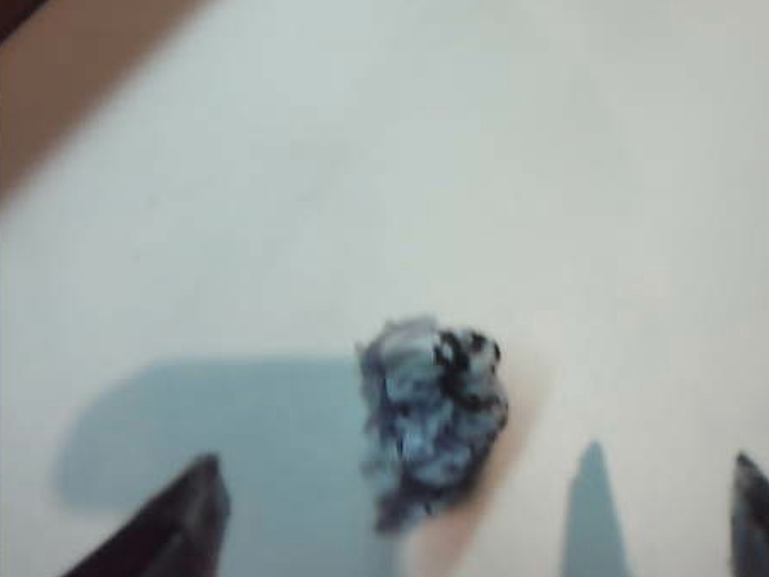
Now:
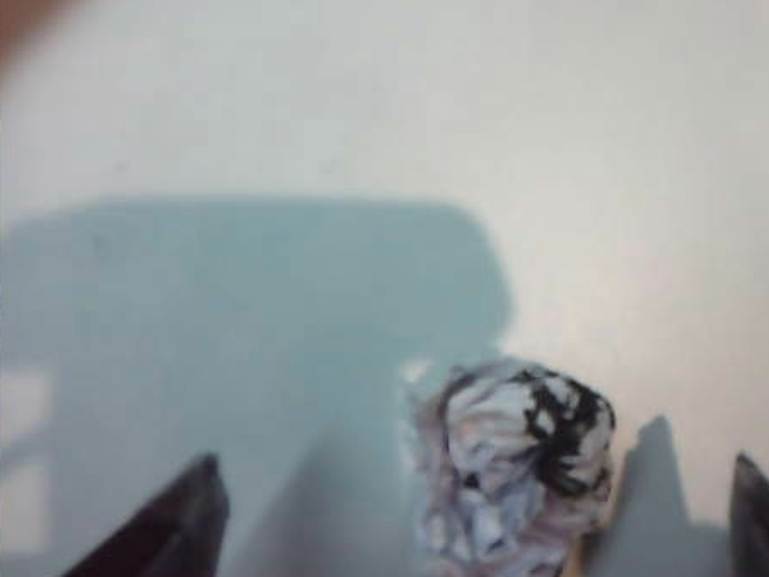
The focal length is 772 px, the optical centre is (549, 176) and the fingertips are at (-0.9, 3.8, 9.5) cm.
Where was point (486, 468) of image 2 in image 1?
[412, 396]
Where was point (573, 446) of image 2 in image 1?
[466, 366]
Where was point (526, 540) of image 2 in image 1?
[440, 447]
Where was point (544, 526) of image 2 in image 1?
[453, 437]
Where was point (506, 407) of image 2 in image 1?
[422, 346]
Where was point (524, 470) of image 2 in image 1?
[438, 395]
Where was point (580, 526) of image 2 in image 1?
[480, 438]
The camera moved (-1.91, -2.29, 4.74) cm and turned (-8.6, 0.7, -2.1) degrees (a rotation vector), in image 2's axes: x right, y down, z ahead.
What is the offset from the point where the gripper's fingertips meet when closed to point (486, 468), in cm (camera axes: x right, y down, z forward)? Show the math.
In image 1: (412, 396)
Lens distortion: small
Corrected for the turn = (412, 396) rotated by (8.6, -0.7, 2.1) degrees = (401, 270)
Disparity in y = 270 − 468 = -198 px
Pixels from centre = 270 − 176 = 94 px
Depth = (focal length × move down − pixels from centre × move ahead) ÷ disparity = (772 × (-2.29) − 94 × 4.74) ÷ (-198) = (-1767.88 − 445.56) ÷ (-198) = -2213.44 ÷ (-198) = 11.2 cm
Right of the camera = (x − centre x) × depth ÷ focal length = (486 − 549) × 11.2 ÷ 772 = -0.9 cm
Down from the camera = (y − centre y) × depth ÷ focal length = (468 − 176) × 11.2 ÷ 772 = 4.2 cm
From the fingertips = (right, down, depth) − fingertips = (-0.9, 4.2, 11.2) − (-0.9, 3.8, 9.5) = (0.0, 0.4, 1.7) cm
If I closed now, would that point be between the fingertips? maybe
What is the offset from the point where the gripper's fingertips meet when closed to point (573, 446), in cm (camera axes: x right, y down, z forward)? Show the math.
In image 1: (466, 366)
Lens distortion: small
Corrected for the turn = (466, 366) rotated by (8.6, -0.7, 2.1) degrees = (454, 244)
Disparity in y = 244 − 446 = -202 px
Pixels from centre = 244 − 176 = 68 px
Depth = (focal length × move down − pixels from centre × move ahead) ÷ disparity = (772 × (-2.29) − 68 × 4.74) ÷ (-202) = (-1767.88 − 322.32) ÷ (-202) = -2090.2 ÷ (-202) = 10.3 cm
Right of the camera = (x − centre x) × depth ÷ focal length = (573 − 549) × 10.3 ÷ 772 = 0.3 cm
Down from the camera = (y − centre y) × depth ÷ focal length = (446 − 176) × 10.3 ÷ 772 = 3.6 cm
From the fingertips = (right, down, depth) − fingertips = (0.3, 3.6, 10.3) − (-0.9, 3.8, 9.5) = (1.2, -0.2, 0.8) cm
If I closed now, would that point be between the fingertips? maybe
